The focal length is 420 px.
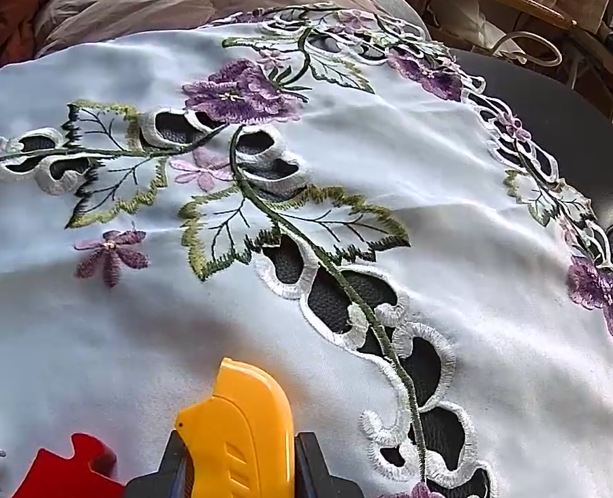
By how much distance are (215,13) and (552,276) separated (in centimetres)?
33.1

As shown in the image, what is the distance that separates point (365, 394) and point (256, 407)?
0.156 feet

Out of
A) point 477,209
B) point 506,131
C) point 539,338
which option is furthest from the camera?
point 506,131

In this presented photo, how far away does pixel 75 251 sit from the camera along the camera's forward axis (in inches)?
5.58

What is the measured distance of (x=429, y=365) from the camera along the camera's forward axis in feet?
0.482

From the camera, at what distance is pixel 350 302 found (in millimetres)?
155

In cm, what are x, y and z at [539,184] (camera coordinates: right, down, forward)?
(15.3, -4.9, 24.3)

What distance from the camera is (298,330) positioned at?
14.2 centimetres

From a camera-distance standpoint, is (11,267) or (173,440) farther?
(11,267)

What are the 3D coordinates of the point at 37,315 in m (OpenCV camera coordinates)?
(-0.094, 0.020, 0.124)

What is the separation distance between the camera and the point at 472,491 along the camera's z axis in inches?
4.74

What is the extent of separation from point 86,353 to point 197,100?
0.479 feet

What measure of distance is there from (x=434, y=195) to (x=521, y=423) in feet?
0.372

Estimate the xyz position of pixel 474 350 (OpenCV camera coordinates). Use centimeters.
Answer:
(6.8, 3.7, 15.5)

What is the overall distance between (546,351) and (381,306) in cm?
8.4

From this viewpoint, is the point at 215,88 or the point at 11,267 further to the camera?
the point at 215,88

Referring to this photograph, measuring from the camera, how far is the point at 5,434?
98 mm

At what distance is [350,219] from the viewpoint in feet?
0.592

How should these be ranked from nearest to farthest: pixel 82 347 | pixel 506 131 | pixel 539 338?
pixel 82 347, pixel 539 338, pixel 506 131

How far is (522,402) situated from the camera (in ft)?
0.478

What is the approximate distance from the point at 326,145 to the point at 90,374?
0.151 m

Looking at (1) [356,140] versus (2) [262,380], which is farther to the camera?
(1) [356,140]

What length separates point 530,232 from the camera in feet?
0.677
